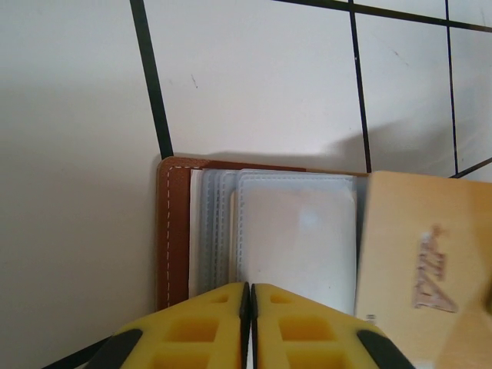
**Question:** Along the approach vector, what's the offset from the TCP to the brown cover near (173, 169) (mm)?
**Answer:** The approach-axis offset between the TCP and the brown cover near (173, 169) is 13 millimetres.

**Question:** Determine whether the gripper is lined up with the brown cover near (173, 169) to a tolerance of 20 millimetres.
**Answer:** Nope

